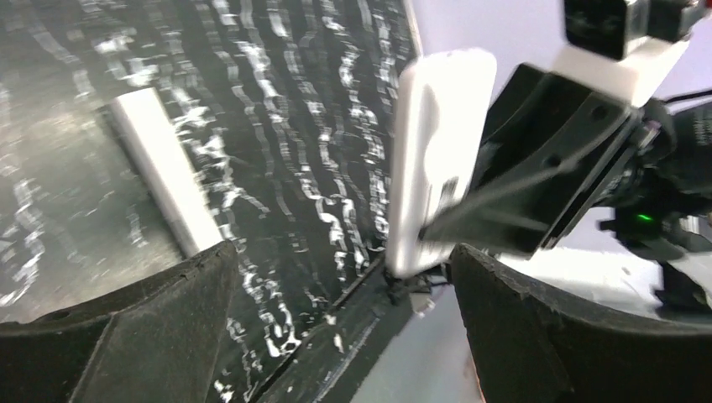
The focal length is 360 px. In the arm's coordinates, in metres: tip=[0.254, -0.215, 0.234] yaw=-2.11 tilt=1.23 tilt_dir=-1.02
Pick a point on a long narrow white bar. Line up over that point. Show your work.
Long narrow white bar: pixel (149, 136)
Spot straight below the gripper: (123, 247)
Error right in the picture ≈ 0.002 m
Error up in the picture ≈ 0.084 m
Picture right, in the arm's axes = (cos(yaw), sin(yaw)) = (cos(-2.11), sin(-2.11)) = (-0.513, -0.858)
Picture up, in the arm's axes = (-sin(yaw), cos(yaw)) = (0.858, -0.513)
Move = error right × picture right + error up × picture up = 0.002 × (-0.513, -0.858) + 0.084 × (0.858, -0.513) = (0.071, -0.045) m
Goal = tip + move = (0.254, -0.215) + (0.071, -0.045) = (0.325, -0.260) m
Distance to move = √(0.071² + (-0.045)²) = 0.084 m
Already lined up (within 0.02 m)? 0.084 ≥ 0.02, so no
